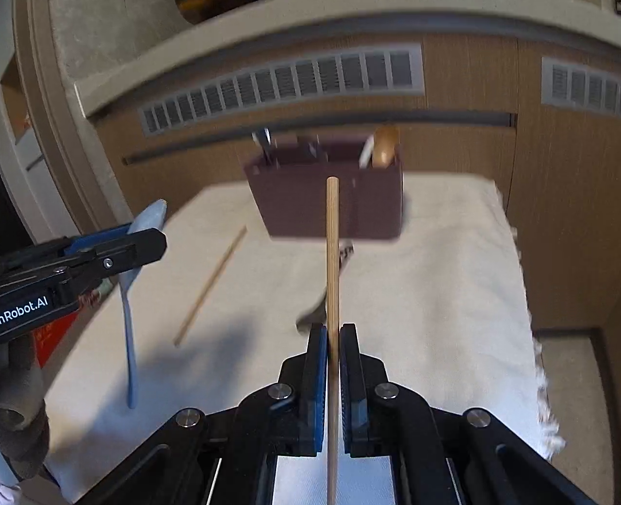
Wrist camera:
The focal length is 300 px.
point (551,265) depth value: 47.8 cm
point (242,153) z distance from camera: 54.8 cm
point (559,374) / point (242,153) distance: 97.2 cm
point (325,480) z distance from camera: 16.4 cm
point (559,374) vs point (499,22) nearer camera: point (499,22)
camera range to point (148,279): 39.5 cm
